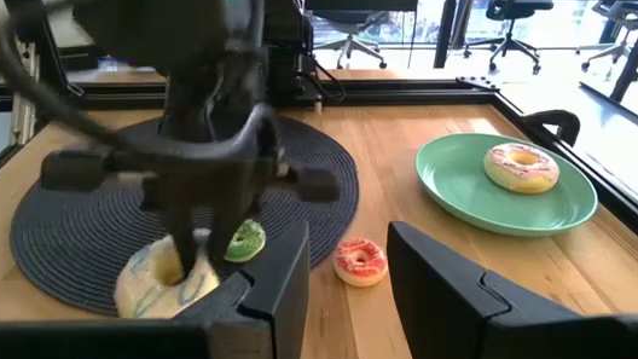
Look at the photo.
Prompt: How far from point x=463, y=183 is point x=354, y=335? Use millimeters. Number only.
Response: 256

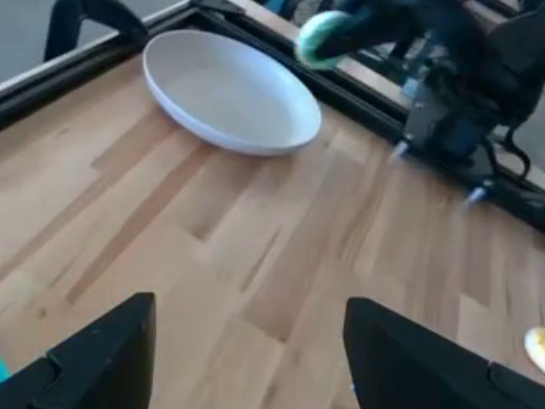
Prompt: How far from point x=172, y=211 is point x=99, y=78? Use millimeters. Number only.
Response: 179

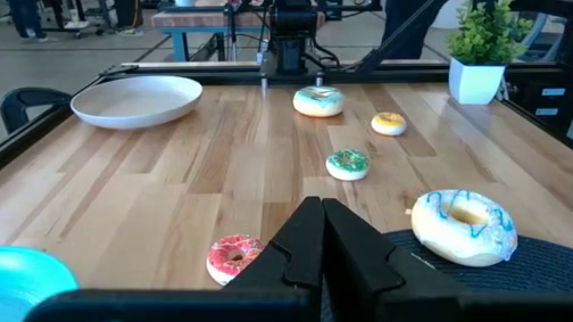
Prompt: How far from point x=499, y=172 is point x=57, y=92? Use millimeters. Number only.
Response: 644

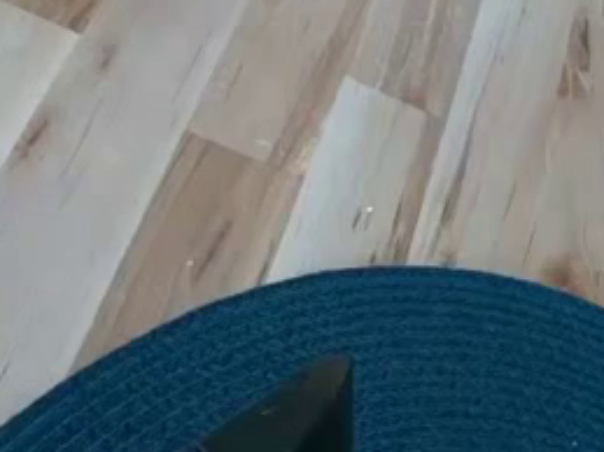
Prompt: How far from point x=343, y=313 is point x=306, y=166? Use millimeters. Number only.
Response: 56

